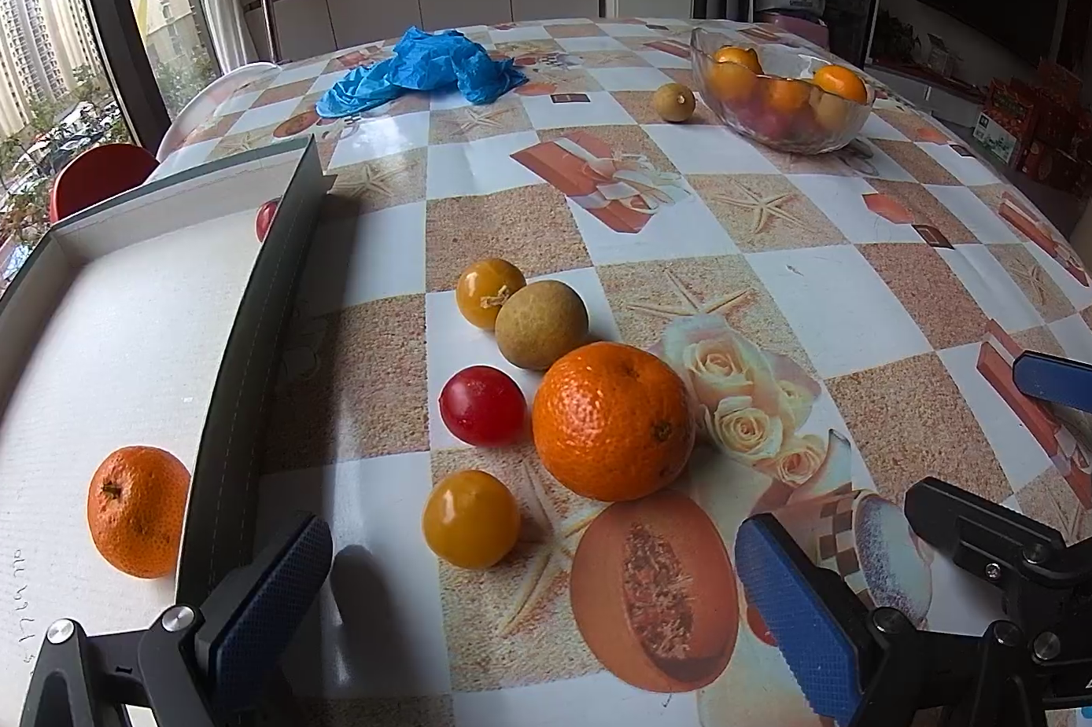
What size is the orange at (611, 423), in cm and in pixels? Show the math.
Physical size ≈ 3.6 cm
Endpoints: (595, 342), (627, 499)
Size in the image = √((627 − 595)² + (499 − 342)²) = 160 px
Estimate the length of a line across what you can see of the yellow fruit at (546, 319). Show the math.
Physical size ≈ 2.7 cm
Endpoints: (501, 352), (579, 296)
Size in the image = √((579 − 501)² + (352 − 296)²) = 96 px
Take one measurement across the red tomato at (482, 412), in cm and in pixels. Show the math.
Physical size ≈ 2.1 cm
Endpoints: (482, 365), (482, 446)
Size in the image = 446 − 365 = 81 px
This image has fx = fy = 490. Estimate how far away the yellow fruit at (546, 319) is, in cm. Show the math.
Distance from the camera = focal length × physical size / size in the image = 490 × 2.7 / 96 = 13.8 cm
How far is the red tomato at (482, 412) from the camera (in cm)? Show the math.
Distance from the camera = focal length × physical size / size in the image = 490 × 2.1 / 81 = 12.7 cm
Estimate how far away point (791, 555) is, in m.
0.083
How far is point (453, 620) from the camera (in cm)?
10.3
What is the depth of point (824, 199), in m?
0.206
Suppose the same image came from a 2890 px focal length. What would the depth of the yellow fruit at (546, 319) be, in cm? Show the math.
Distance from the camera = focal length × physical size / size in the image = 2890 × 2.7 / 96 = 81.3 cm
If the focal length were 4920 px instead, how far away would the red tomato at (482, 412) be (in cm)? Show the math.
Distance from the camera = focal length × physical size / size in the image = 4920 × 2.1 / 81 = 127.6 cm
